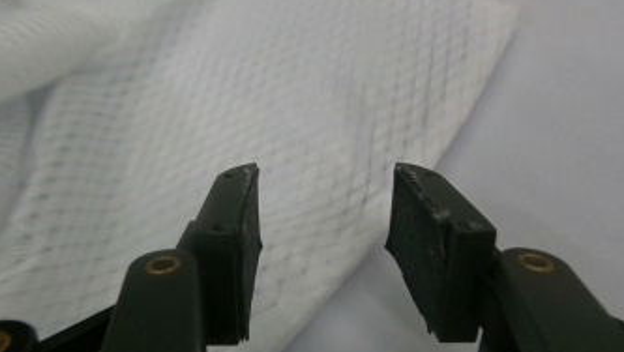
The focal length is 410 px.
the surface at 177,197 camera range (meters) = 0.157
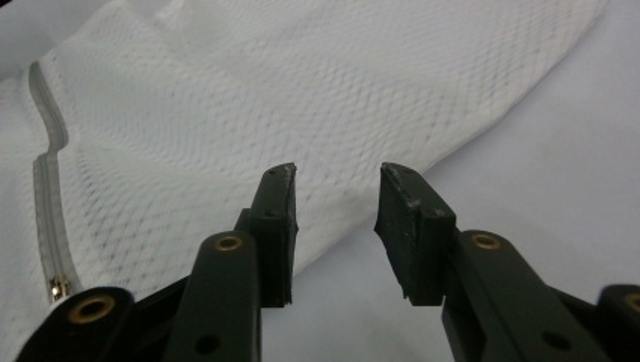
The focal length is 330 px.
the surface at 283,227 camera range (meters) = 0.078
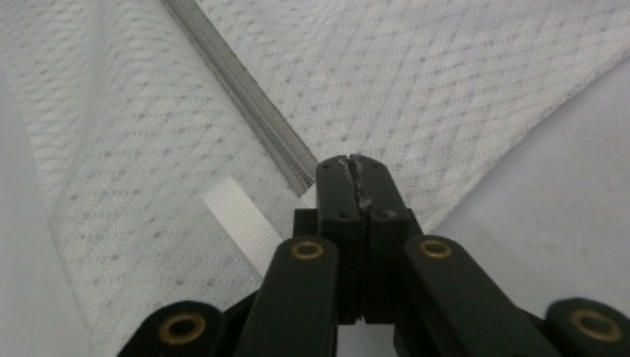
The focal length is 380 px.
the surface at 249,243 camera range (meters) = 0.092
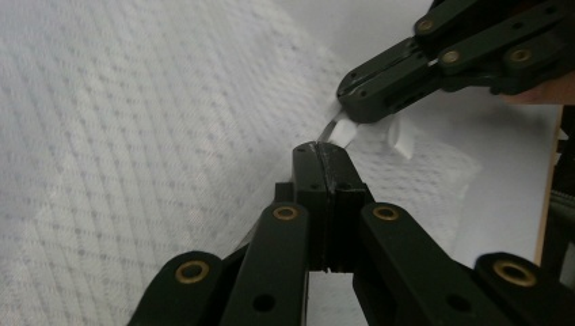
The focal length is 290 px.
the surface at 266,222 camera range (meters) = 0.070
